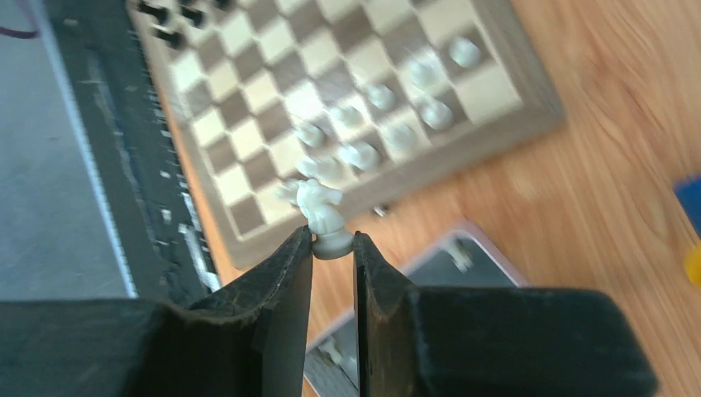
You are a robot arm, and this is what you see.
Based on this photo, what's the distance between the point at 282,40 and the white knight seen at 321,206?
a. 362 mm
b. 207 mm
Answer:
b
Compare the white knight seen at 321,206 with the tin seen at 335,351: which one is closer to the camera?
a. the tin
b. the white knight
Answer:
b
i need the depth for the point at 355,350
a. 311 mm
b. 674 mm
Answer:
a
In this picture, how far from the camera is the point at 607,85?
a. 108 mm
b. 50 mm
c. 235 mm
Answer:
c
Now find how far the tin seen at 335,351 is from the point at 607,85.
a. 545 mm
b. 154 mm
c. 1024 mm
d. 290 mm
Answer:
d
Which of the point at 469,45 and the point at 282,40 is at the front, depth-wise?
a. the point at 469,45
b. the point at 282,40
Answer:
a
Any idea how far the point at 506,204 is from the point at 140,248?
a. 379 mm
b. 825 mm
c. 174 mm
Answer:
a
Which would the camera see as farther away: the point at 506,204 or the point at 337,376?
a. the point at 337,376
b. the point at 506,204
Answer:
a
